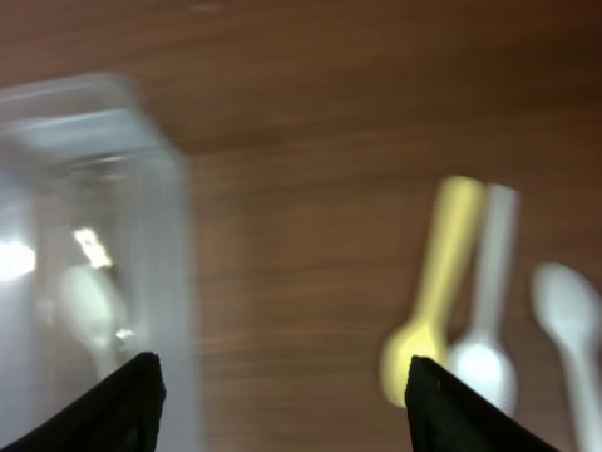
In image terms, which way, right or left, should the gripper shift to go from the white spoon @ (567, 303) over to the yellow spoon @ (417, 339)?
left
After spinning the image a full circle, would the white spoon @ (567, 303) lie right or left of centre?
right
